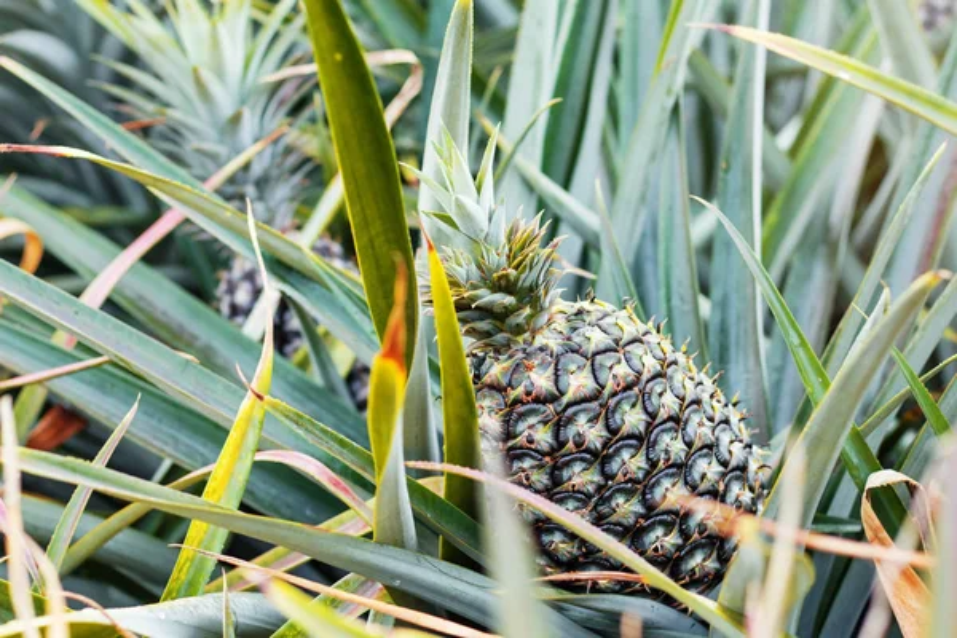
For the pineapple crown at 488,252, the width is 2.7 inches.
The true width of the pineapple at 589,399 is 4.2 inches.
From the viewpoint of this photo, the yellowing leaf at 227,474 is 25.4 inches away.
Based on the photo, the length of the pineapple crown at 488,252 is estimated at 4.2 inches.
